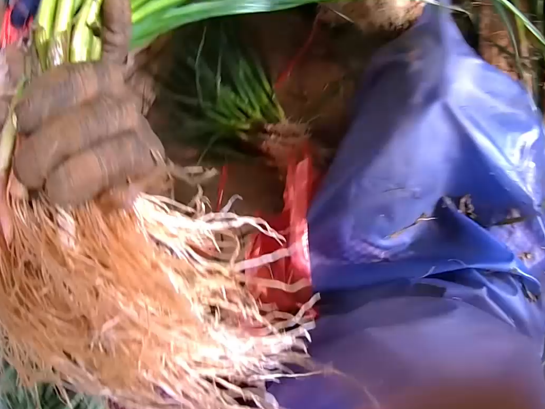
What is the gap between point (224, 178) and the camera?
0.885m

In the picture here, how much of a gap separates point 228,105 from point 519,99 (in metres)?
0.652

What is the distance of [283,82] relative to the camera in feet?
2.548

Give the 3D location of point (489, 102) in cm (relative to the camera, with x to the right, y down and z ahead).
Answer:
(19.4, -9.1, 23.5)

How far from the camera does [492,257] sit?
274 mm

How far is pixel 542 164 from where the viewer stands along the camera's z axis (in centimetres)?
27.7

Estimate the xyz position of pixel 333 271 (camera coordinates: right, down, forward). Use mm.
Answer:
(64, 73, 347)

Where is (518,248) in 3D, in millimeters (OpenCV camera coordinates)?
(267, 58, 283)

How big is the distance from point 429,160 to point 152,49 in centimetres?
98.1

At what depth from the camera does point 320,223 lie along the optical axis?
0.334 metres

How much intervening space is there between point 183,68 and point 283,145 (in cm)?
38.3

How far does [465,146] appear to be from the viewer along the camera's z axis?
0.823 ft

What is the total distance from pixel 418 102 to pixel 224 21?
709 mm

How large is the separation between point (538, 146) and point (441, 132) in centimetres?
15.5

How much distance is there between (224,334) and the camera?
0.464ft

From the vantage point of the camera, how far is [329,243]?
1.123ft

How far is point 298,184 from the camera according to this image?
35.8cm
